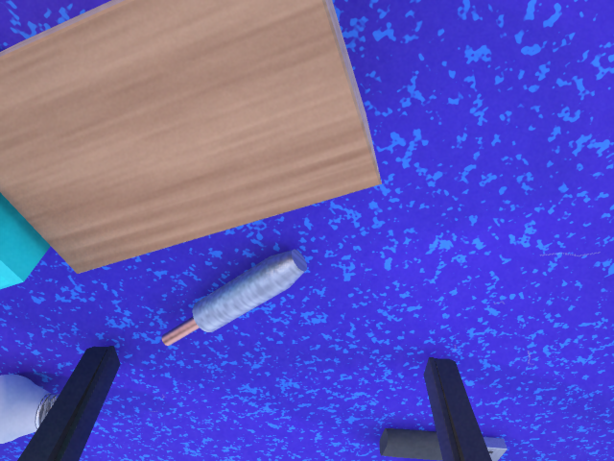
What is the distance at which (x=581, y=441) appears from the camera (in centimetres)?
17.9

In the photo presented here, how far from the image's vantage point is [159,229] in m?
0.077

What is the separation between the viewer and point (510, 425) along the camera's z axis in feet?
0.565

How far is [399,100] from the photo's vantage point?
9.2cm

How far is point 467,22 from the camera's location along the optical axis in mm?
83

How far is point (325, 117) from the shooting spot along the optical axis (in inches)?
2.51
